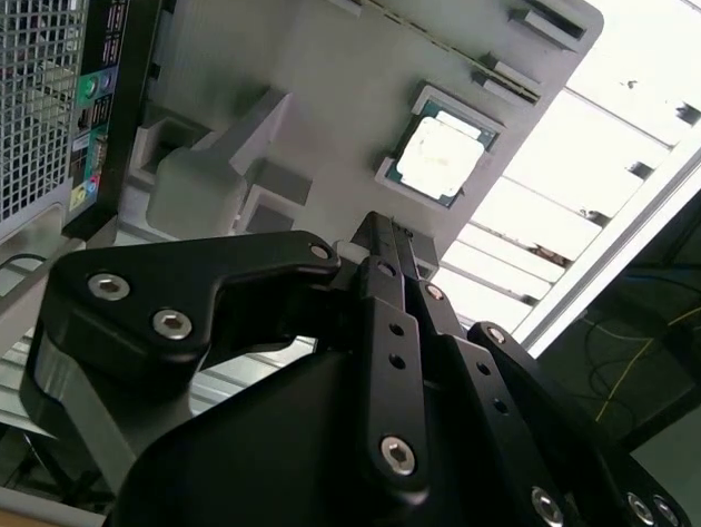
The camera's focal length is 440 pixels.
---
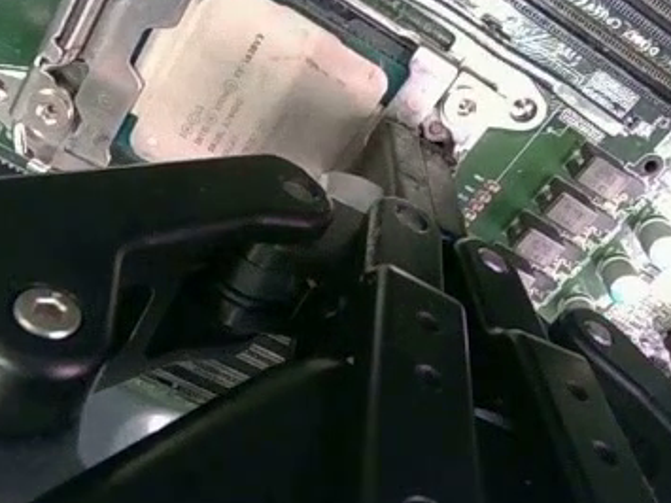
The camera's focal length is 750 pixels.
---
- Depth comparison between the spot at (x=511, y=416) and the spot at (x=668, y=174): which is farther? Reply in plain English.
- The spot at (x=668, y=174) is the farther one.
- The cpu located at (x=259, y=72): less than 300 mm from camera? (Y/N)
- Y
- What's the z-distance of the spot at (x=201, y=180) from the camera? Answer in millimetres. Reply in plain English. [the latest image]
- Looks like 107 mm.
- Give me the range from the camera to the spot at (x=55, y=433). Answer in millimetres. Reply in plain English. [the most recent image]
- I'd estimate 76 mm.
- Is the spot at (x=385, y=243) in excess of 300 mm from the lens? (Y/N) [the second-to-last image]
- N
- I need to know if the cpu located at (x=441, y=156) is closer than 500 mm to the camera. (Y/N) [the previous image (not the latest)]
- Y
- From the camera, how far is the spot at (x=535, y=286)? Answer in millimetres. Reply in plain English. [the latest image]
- Its depth is about 181 mm.
